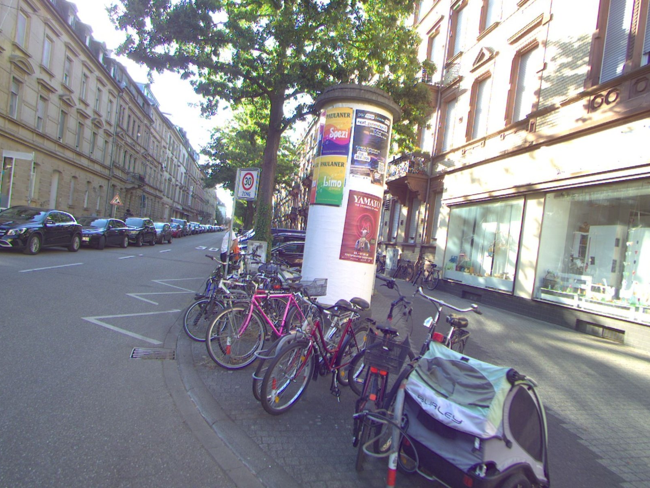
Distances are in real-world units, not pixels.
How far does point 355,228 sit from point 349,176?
0.89 meters

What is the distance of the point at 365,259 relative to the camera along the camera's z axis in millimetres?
7269

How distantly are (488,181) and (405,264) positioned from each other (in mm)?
6732

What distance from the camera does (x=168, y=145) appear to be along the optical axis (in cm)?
6190

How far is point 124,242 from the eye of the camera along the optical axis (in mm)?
20820

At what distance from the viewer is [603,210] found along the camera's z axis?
10.6m

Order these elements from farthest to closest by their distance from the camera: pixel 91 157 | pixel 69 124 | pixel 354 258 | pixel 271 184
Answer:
pixel 91 157, pixel 69 124, pixel 271 184, pixel 354 258

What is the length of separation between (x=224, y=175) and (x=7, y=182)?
14.3m

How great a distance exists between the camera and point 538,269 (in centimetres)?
1026

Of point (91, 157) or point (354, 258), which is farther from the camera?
point (91, 157)

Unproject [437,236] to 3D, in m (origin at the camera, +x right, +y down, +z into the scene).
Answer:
(4.73, -0.30, 16.76)

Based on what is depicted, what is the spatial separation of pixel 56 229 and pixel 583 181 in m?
16.0

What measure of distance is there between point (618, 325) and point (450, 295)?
646 cm

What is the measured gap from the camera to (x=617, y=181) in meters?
8.13

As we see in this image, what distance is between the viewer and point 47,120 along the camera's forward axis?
82.8ft

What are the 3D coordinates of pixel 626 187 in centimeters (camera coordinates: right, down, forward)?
(702, -126, 915)

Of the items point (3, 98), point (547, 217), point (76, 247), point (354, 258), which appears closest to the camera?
point (354, 258)

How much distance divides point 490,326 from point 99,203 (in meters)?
36.7

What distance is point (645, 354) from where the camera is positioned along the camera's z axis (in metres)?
7.09

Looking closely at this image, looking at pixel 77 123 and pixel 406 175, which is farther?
pixel 77 123

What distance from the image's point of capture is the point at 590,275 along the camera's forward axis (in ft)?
31.6

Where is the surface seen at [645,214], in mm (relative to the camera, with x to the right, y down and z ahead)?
(8950, -802, 10972)

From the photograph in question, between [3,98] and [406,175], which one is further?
[3,98]
